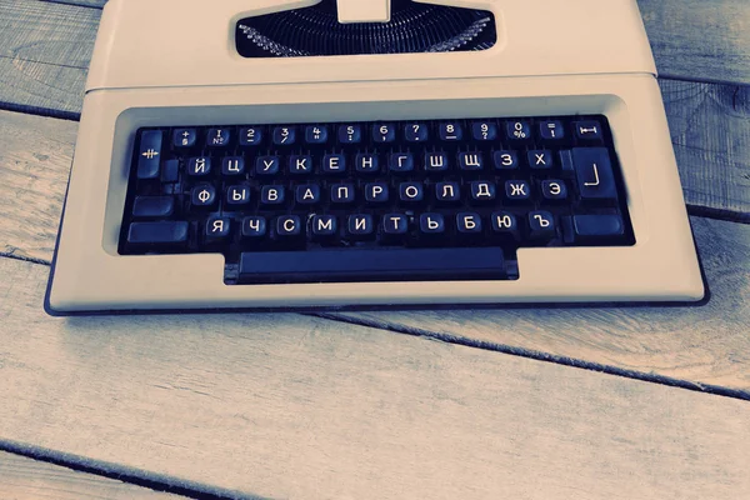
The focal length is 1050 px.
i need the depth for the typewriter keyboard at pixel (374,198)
About 56.0 centimeters
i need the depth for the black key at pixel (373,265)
About 54.5 centimeters
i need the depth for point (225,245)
About 55.6 centimeters
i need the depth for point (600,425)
About 53.3 centimeters
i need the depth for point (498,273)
About 54.2 centimeters
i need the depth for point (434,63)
About 58.7 centimeters
